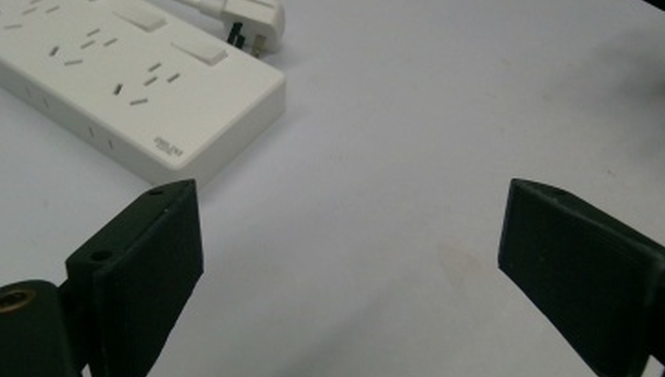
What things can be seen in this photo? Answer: A power strip, a plug with part of its cable, and two gripper fingers can be seen over a pale surface.
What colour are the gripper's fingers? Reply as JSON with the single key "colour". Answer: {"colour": "black"}
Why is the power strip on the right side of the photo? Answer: The power strip is actually at the upper left of the photo, not on the right.
Is the surface at (524, 65) further back in the scene than the power strip at (92, 68)? Write 1 for yes and 0 for no. Answer: 1
